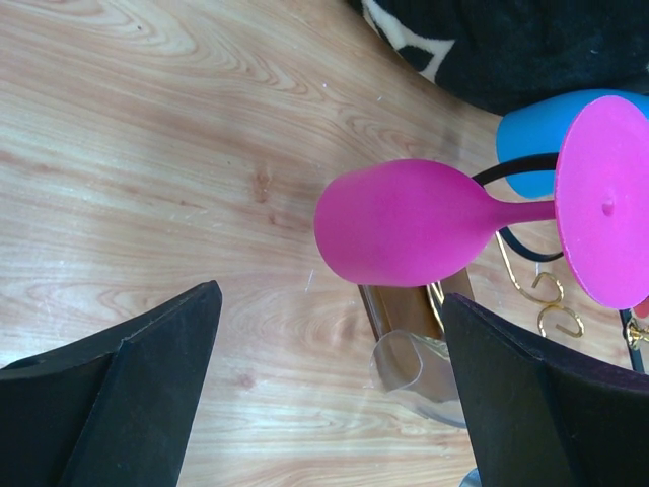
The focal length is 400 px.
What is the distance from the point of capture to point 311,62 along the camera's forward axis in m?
0.370

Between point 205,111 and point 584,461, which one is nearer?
point 584,461

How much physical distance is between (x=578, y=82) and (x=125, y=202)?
36.4 centimetres

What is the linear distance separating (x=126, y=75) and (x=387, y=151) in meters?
0.246

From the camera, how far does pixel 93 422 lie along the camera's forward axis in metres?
0.073

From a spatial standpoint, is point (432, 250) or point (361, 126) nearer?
point (432, 250)

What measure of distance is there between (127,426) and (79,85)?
28.2cm

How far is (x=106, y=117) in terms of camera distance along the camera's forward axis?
0.287 m

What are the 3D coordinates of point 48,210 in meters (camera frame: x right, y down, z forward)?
(-0.195, -0.025, 0.270)

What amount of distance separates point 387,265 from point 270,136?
19.1 centimetres

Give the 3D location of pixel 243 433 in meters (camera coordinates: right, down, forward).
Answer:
(-0.075, 0.161, 0.339)

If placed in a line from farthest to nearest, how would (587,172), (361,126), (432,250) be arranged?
1. (361,126)
2. (432,250)
3. (587,172)

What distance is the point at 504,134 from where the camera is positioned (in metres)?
0.357

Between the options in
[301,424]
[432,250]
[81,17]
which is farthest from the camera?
[301,424]

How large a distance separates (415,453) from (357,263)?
0.304 metres

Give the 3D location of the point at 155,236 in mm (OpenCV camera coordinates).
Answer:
(-135, -8, 304)

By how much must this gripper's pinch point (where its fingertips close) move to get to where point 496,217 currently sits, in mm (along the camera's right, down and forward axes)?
(78, -32, 35)

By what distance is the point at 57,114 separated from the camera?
272 millimetres

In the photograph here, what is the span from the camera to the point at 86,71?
0.281 metres

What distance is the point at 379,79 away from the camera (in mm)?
408

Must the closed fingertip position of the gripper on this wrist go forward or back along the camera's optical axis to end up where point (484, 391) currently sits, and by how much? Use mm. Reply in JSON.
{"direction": "back", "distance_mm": 42}

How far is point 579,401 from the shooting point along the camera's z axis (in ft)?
0.217

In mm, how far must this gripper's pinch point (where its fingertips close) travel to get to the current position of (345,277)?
111

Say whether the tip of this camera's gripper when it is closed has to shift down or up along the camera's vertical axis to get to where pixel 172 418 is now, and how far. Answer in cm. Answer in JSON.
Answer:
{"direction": "down", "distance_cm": 2.9}

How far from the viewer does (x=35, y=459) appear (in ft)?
0.207

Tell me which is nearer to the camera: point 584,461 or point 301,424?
point 584,461

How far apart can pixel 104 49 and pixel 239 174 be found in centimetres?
13.1
